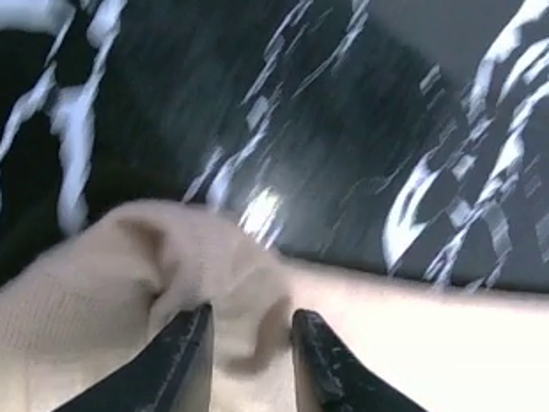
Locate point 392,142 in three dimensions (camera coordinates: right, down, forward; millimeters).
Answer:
(28, -15, 165)

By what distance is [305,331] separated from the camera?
0.421ft

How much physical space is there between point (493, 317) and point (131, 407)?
0.491 feet

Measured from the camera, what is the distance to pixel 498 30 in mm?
168

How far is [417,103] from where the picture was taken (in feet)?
0.537

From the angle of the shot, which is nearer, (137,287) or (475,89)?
(137,287)

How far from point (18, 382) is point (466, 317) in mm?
126

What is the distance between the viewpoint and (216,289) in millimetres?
150

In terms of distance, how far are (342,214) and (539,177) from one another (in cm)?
6.7

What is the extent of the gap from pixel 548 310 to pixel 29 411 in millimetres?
161

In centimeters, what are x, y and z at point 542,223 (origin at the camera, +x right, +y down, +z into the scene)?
(7.9, 0.5, 20.6)

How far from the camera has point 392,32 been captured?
0.153 m

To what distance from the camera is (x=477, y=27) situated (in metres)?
0.164

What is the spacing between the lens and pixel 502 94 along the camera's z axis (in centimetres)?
17.7

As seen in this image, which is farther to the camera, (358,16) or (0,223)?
(358,16)

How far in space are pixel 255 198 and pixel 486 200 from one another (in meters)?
0.072

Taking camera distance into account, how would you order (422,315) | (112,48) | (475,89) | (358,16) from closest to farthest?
(112,48), (358,16), (475,89), (422,315)

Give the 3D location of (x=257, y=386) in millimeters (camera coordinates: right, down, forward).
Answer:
(-4, 44, 166)

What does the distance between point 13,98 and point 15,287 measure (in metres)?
0.036

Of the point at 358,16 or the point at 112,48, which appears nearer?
the point at 112,48

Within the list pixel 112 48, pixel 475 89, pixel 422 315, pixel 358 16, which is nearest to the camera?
pixel 112 48

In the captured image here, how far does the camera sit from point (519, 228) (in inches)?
7.91

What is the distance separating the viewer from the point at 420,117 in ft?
0.545
